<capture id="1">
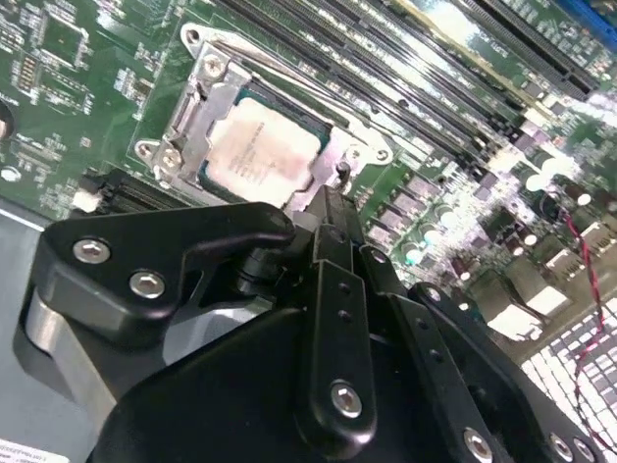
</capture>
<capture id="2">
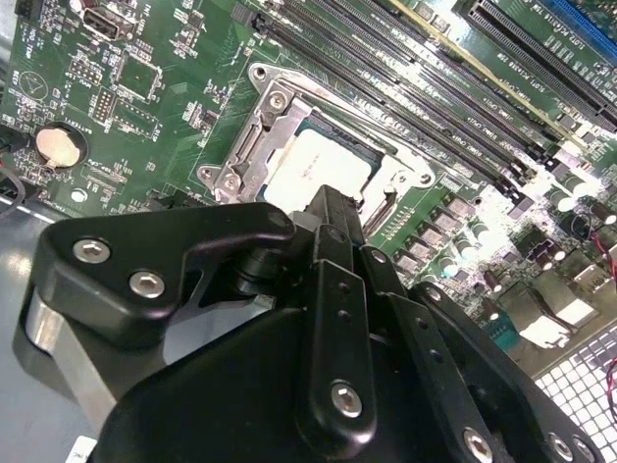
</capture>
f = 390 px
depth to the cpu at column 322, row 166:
18.4 cm
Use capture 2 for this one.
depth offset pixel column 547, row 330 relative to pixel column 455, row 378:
13.1 cm
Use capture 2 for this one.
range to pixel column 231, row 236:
9.5 cm
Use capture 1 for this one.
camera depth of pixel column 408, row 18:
15.0 cm
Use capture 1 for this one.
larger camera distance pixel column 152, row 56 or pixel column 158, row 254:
pixel column 152, row 56
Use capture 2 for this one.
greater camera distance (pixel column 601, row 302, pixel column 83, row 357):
pixel column 601, row 302
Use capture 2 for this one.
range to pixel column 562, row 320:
21.0 cm
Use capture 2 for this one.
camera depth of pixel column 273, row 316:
8.3 cm
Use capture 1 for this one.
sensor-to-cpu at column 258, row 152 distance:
17.2 cm
